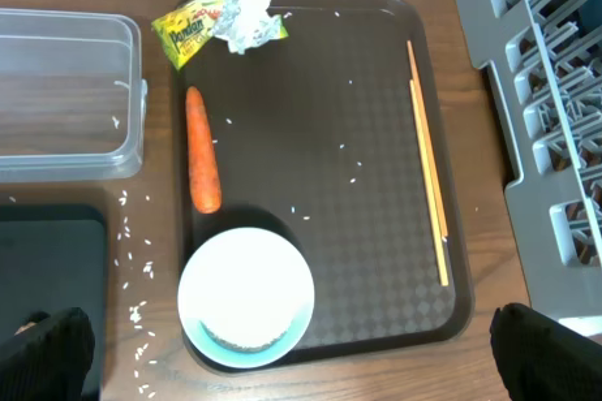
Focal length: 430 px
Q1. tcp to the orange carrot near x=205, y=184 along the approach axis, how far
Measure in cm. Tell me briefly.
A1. About 29.2 cm, forward only.

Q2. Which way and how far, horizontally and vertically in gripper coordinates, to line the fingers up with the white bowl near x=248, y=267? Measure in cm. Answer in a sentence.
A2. The in-plane displacement from the gripper axis to the white bowl near x=248, y=267 amounts to 4.3 cm to the left and 18.3 cm down.

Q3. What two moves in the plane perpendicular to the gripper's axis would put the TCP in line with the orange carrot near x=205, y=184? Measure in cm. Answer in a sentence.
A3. To center the orange carrot near x=205, y=184 on the tool axis, the gripper moves 8.5 cm to the left and 11.3 cm down.

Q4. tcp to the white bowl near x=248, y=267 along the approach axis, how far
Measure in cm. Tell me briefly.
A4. About 25.4 cm, forward only.

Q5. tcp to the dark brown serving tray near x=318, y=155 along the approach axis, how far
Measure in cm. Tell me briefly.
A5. About 35.7 cm, forward only.

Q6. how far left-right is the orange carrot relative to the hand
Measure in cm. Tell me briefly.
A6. Roughly 8.5 cm to the left.

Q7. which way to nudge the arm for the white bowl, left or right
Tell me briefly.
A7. My answer: left.

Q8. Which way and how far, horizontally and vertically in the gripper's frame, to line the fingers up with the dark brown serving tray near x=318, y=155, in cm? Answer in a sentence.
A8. Move 2.7 cm to the right and 11.1 cm down.

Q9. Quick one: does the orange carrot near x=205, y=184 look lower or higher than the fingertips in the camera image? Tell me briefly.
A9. In the camera image, the orange carrot near x=205, y=184 appears higher than the fingertips.

